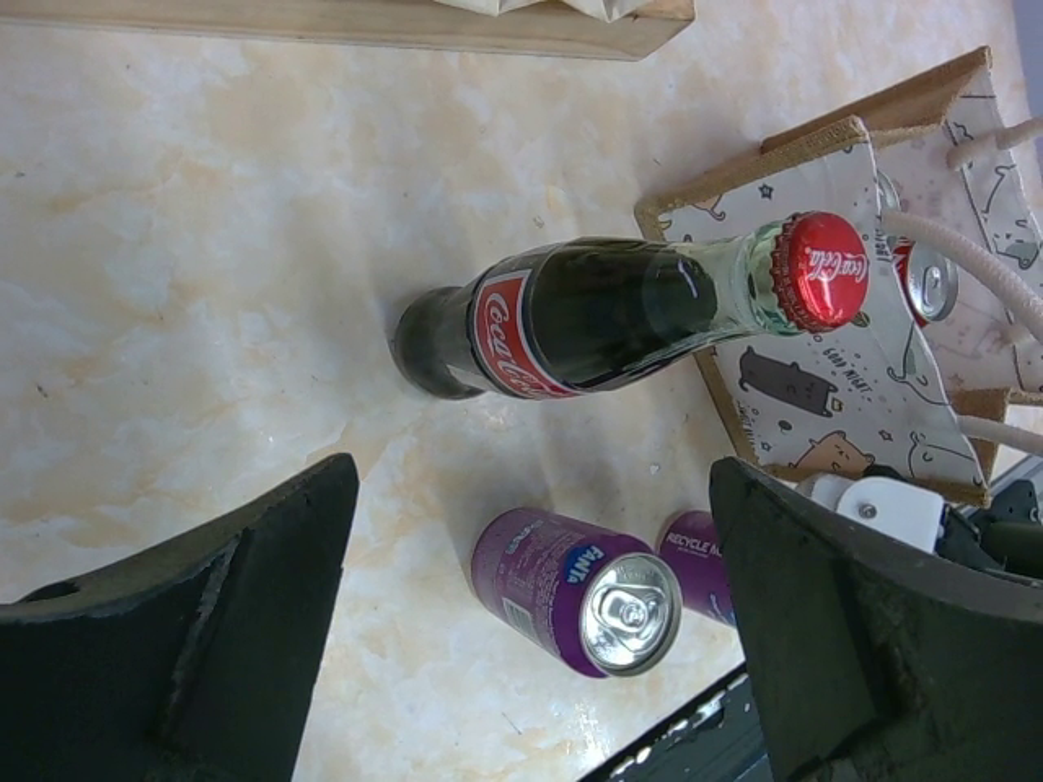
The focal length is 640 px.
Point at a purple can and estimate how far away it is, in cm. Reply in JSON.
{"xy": [690, 549], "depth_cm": 38.6}
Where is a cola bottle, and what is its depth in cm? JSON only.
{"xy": [580, 316], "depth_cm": 20.0}
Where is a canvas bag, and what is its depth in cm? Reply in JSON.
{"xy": [856, 398], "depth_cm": 36.8}
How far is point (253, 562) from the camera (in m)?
0.098
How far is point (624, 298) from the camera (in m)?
0.188
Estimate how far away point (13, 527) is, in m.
0.266
